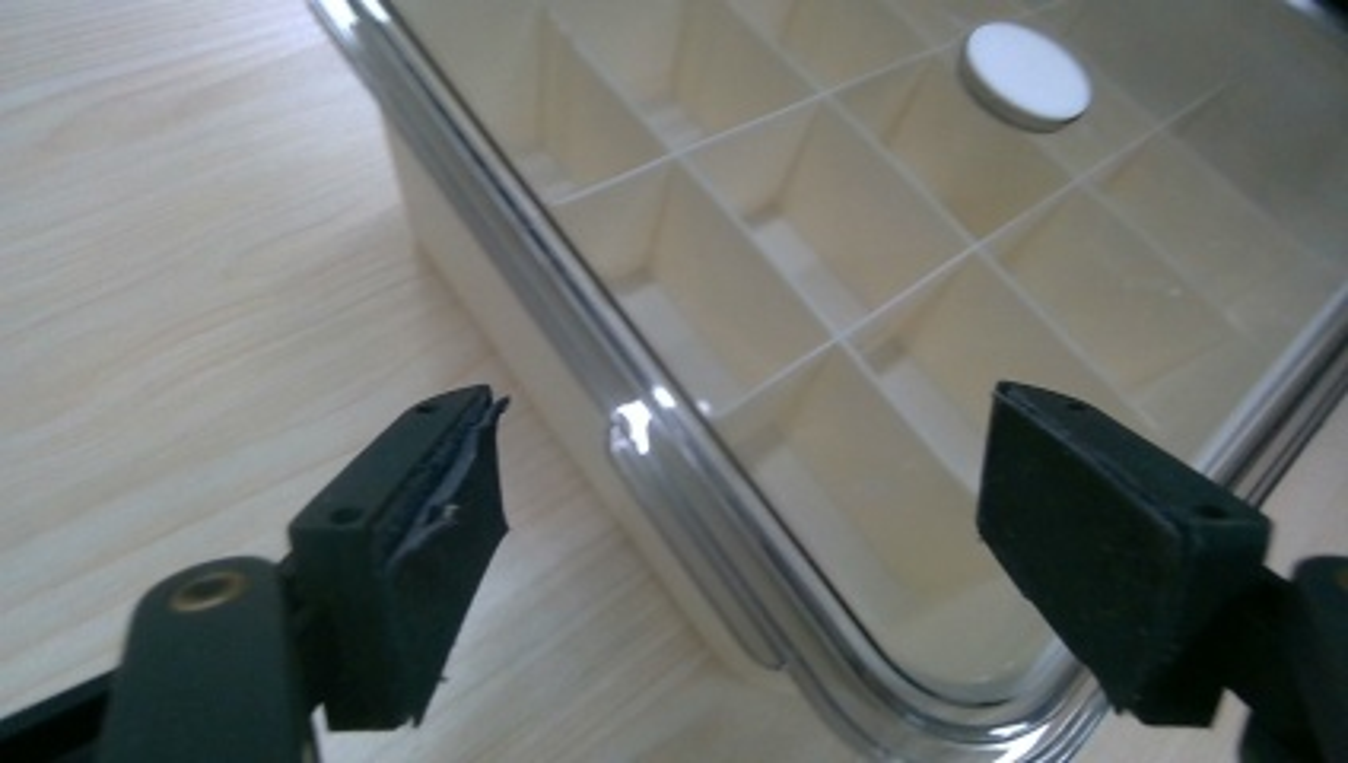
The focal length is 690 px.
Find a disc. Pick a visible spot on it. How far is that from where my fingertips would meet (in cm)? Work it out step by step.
Where the fingertips would meet: pixel (733, 427), depth ≈ 11.4 cm
Disc: pixel (1025, 77), depth ≈ 17.8 cm
Ahead = object depth − fingertip depth = 17.8 − 11.4 = 6.4 cm
Right of the fingertips ≈ 8.1 cm
Down from the fingertips ≈ -8.6 cm
Total distance = √(ahead² + right² + down²) = √(6.4² + 8.1² + (-8.6)²) = 13.4 cm
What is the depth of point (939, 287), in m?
0.191
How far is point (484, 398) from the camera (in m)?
0.095
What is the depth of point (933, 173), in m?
0.248
